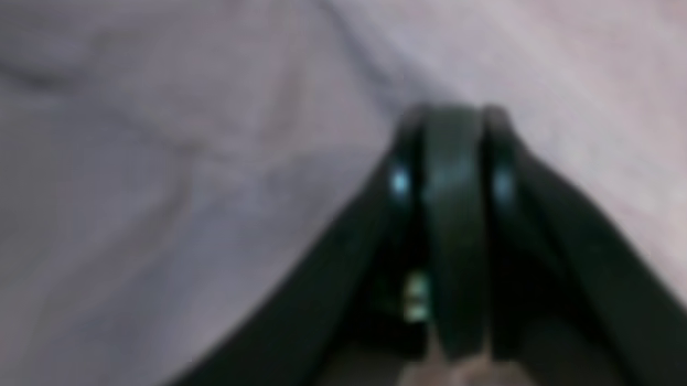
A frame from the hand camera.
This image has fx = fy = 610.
what depth is the t-shirt at (99, 128) at
That's 0.138 meters.
Report the depth value at pixel (406, 89).
Around 0.135 meters.
Range to pixel (117, 84)?
0.137 meters, roughly.
Tell me whether pixel (622, 190) is closer to the camera than pixel (611, 378). True or false?
False
Taking depth into account, what's the distance between the t-shirt at (99, 128) and pixel (611, 378)?
It comes to 0.114 meters.
How far does the camera sit from pixel (651, 238)?
Maybe 0.139 meters.
